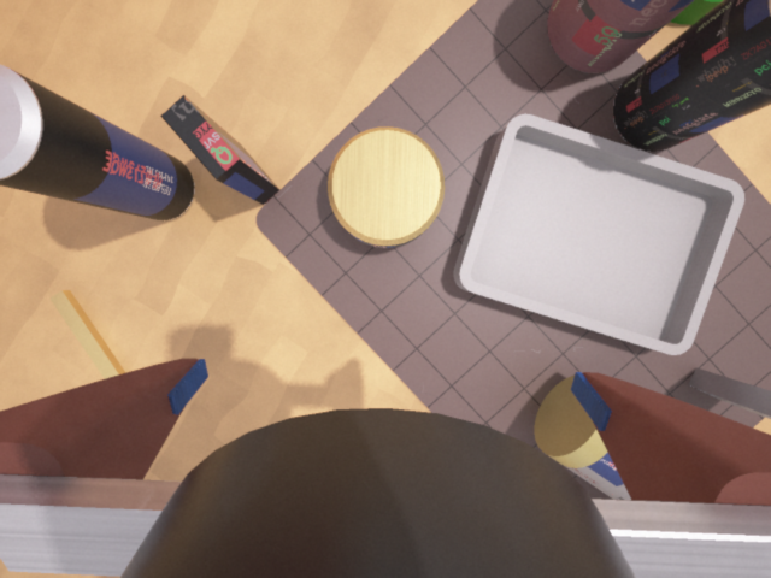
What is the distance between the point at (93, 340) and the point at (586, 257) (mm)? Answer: 404 mm
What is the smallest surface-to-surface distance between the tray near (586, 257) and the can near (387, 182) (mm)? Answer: 28 mm
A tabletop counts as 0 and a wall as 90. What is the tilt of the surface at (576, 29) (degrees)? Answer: 90°
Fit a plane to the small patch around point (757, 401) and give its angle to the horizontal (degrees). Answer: 90°
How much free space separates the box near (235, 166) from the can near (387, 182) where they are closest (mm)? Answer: 44 mm
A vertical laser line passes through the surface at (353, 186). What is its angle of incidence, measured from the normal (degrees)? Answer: 0°
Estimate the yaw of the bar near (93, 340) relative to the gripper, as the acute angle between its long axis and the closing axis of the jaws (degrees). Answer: 56°
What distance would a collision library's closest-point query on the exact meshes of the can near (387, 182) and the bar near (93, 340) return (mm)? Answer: 221 mm
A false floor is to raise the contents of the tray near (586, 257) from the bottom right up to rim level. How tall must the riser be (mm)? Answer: 17 mm
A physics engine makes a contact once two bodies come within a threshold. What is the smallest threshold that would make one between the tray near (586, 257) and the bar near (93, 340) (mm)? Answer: 283 mm
